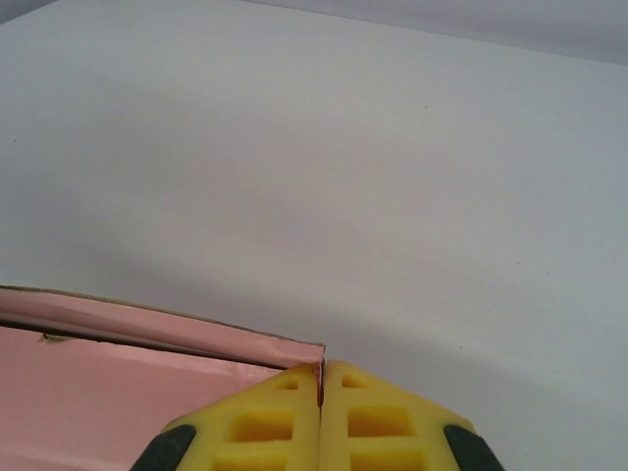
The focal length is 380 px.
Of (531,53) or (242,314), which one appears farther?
(531,53)

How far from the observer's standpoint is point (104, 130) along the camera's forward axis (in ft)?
1.171

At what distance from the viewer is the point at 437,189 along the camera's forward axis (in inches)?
11.81

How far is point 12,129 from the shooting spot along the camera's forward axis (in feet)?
1.186

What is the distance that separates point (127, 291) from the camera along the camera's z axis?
0.244 meters

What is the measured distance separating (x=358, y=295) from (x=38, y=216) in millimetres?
248

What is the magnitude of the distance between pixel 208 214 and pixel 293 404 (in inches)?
9.18

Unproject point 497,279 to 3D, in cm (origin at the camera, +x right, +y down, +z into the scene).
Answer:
(11.7, 2.9, 24.7)

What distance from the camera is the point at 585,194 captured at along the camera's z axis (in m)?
0.294

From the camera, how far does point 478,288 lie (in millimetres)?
243

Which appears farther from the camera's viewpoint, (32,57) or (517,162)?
(32,57)

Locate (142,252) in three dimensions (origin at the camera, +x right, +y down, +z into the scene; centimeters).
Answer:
(-12.0, 1.2, 26.5)

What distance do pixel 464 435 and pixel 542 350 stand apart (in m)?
0.189

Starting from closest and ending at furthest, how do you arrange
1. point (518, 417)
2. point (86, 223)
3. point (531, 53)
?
point (518, 417) → point (86, 223) → point (531, 53)

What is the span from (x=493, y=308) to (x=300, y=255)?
126mm

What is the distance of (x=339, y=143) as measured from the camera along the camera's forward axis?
1.109 feet

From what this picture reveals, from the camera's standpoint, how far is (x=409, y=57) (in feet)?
1.442

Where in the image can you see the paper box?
(119, 393)
